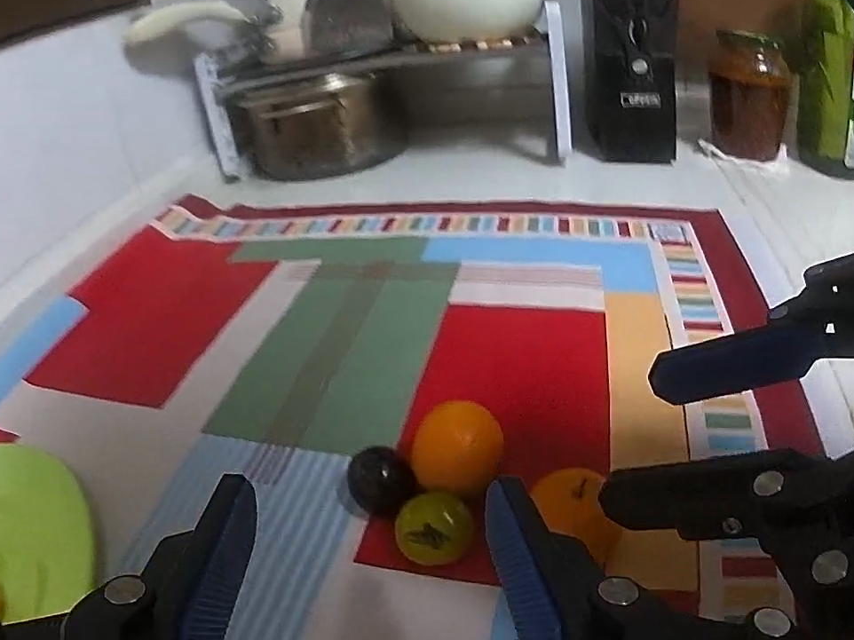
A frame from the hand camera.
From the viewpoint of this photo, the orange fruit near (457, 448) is 8.1 inches away.
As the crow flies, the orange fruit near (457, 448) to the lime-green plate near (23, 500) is 9.0 inches.
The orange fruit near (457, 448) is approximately 1.4 inches in width.
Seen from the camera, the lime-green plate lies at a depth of 9.6 inches.
